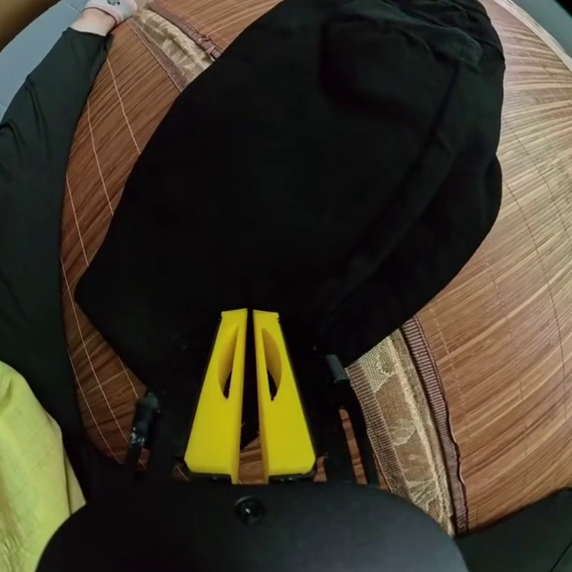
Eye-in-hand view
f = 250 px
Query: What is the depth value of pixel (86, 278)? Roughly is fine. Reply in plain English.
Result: The camera is separated from pixel (86, 278) by 17cm.
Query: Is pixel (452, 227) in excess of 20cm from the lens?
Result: No
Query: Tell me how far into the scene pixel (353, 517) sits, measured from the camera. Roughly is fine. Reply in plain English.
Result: From the lens, pixel (353, 517) is about 4cm away.
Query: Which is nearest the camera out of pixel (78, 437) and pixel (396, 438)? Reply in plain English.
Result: In the depth comparison of pixel (78, 437) and pixel (396, 438), the closer one is pixel (396, 438).
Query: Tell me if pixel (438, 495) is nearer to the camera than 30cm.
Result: Yes
